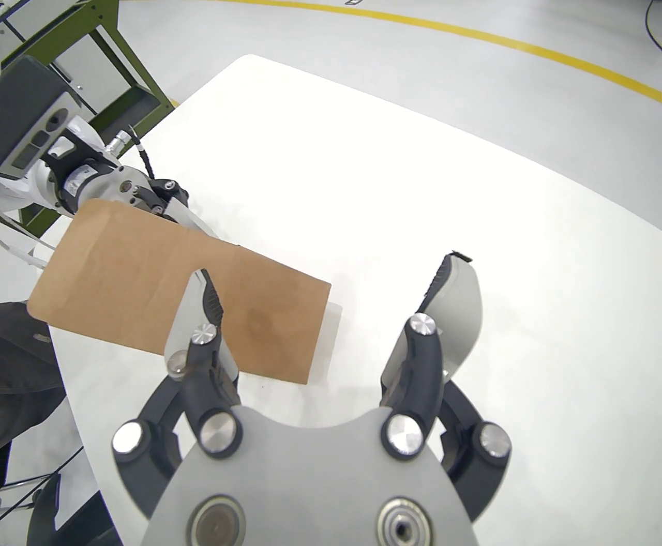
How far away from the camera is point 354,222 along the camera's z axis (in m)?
0.293

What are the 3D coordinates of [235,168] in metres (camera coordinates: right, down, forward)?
(-0.127, -0.149, 0.379)

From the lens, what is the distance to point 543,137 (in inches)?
37.53

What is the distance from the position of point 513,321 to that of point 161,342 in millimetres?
283

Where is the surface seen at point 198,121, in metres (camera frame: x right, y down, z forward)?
(-0.221, -0.269, 0.453)

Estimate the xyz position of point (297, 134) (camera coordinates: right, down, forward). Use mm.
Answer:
(-31, -199, 371)

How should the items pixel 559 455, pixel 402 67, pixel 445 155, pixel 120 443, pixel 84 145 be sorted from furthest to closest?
1. pixel 402 67
2. pixel 445 155
3. pixel 84 145
4. pixel 559 455
5. pixel 120 443

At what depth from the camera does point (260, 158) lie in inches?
14.65

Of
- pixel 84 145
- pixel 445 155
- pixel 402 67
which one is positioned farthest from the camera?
pixel 402 67

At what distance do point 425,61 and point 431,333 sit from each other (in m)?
1.798

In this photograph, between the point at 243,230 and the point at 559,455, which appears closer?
the point at 559,455

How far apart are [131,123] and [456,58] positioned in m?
1.640

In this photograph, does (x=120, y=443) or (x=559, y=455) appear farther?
(x=559, y=455)

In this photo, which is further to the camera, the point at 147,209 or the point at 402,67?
the point at 402,67

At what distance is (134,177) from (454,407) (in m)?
0.278

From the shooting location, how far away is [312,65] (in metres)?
1.555

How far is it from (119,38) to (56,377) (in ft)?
3.034

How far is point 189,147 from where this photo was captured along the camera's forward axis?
43.0 cm

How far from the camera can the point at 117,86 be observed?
135.2 cm

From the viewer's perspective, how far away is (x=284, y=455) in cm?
5.6

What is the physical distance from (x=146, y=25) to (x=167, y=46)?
3.868 ft

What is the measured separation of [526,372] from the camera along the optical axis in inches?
7.79

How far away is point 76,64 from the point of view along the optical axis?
1.208 m
